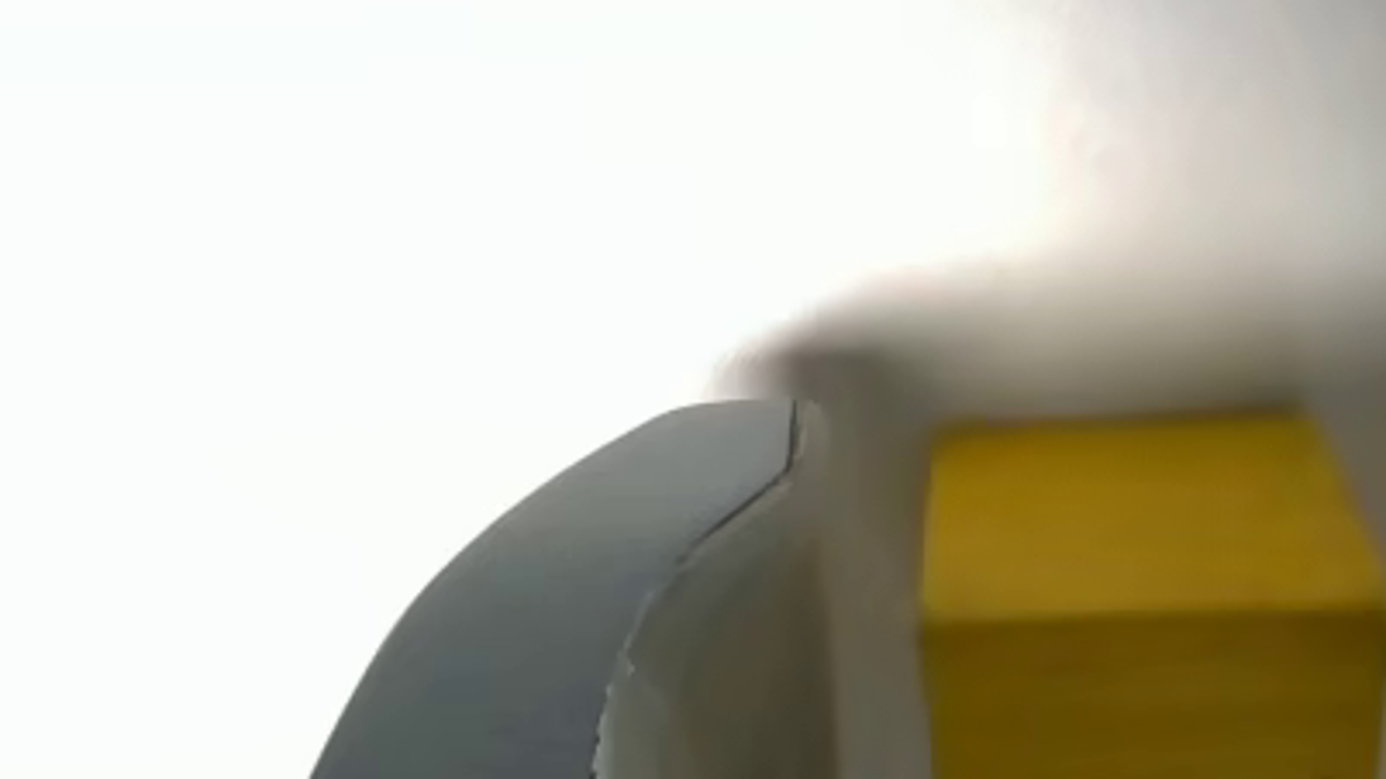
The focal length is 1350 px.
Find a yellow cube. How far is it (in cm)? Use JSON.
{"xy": [1153, 598], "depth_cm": 11.7}
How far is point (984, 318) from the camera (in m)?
0.142
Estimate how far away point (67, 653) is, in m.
0.185
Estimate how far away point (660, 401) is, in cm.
15.3
